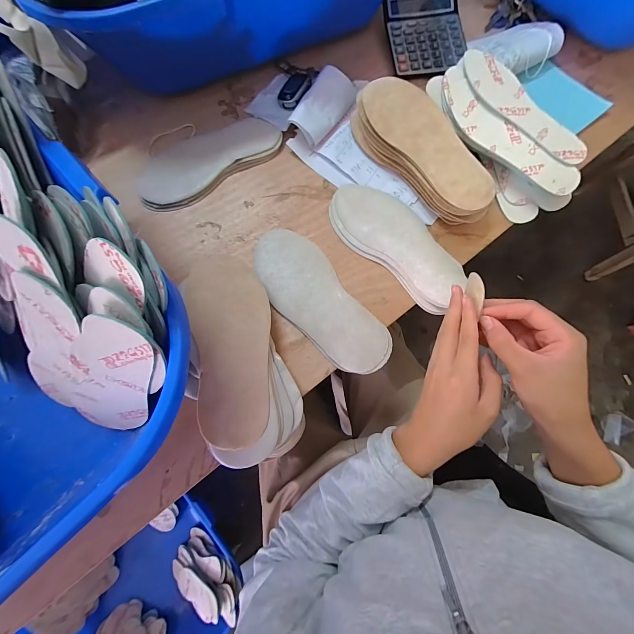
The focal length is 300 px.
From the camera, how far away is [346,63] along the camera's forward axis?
0.523m

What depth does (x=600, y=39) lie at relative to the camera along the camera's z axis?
19.44 inches

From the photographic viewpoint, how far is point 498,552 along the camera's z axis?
0.222 m

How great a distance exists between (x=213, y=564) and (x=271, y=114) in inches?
41.93

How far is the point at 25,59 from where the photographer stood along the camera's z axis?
41.7 centimetres

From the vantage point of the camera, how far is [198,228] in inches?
17.63

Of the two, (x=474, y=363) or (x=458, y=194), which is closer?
(x=474, y=363)

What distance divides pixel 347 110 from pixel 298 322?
361 mm

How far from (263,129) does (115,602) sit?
134.1cm

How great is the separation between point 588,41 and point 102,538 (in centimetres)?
103.9

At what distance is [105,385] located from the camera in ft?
0.906

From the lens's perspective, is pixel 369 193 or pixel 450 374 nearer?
pixel 450 374

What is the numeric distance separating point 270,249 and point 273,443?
258 mm

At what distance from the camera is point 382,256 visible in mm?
428

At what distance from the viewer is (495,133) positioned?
1.390ft

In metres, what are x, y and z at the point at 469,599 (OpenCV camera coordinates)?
(0.097, 0.181, 0.192)

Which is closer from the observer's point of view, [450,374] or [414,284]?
[450,374]

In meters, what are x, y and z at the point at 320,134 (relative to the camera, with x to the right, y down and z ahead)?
(0.005, -0.288, 0.473)

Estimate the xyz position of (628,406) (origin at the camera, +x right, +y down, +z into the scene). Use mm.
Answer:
(1020, 293, 986)

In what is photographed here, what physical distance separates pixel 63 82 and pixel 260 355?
0.524 meters

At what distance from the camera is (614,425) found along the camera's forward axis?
971mm

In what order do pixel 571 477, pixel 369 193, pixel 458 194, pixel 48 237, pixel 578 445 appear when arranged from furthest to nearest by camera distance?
pixel 369 193, pixel 458 194, pixel 571 477, pixel 578 445, pixel 48 237

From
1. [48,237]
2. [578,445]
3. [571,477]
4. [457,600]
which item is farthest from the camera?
[571,477]
